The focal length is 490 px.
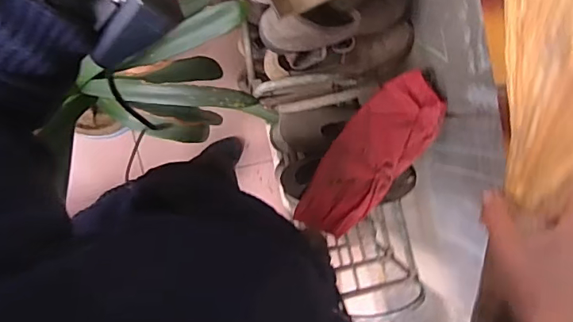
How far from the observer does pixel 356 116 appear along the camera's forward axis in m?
0.897

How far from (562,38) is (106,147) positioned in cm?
122.0

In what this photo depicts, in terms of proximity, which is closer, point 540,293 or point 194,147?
point 540,293

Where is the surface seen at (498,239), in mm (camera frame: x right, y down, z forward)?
(165, 61, 383)

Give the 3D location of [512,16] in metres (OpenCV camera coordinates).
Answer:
(0.179, -0.115, 0.389)

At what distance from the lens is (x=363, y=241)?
1.203 metres

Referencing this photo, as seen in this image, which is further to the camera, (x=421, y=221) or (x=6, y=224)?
(x=421, y=221)

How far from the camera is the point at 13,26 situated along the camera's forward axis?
0.942ft

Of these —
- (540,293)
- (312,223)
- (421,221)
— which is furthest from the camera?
(421,221)

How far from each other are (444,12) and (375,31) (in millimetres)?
129

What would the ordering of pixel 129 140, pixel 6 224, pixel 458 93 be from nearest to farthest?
pixel 6 224
pixel 458 93
pixel 129 140

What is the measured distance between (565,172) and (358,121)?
58.4 centimetres

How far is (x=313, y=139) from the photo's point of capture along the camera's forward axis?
93.2 centimetres

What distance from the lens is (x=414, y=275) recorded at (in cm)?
102.6

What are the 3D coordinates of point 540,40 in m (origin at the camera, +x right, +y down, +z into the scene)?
(0.178, -0.084, 0.344)

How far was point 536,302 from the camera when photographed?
0.356m

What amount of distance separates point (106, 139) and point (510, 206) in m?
1.163

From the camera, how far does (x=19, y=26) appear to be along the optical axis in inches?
11.38

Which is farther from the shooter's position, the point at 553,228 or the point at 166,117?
the point at 166,117

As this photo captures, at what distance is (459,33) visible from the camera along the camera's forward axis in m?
0.772

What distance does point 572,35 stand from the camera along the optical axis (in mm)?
313

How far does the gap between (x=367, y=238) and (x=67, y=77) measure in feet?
3.157

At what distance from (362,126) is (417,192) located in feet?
0.984
